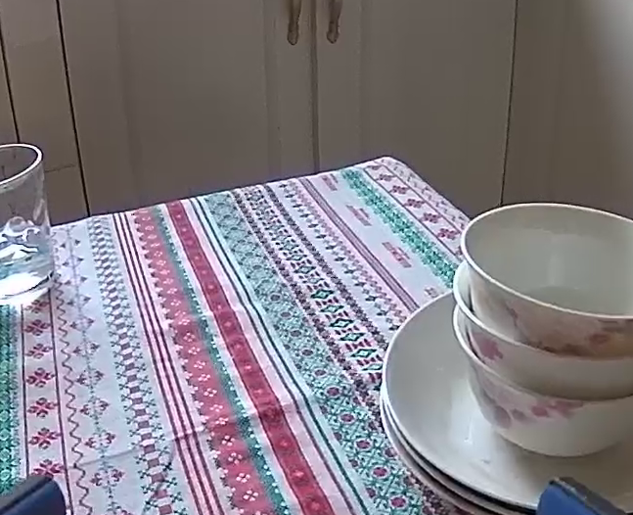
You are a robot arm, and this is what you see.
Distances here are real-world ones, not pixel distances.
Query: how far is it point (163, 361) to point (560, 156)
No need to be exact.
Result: I get 37 in.
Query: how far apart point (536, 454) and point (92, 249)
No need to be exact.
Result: Best guess: 15 in.
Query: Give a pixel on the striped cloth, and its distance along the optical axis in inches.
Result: (155, 396), 16 in
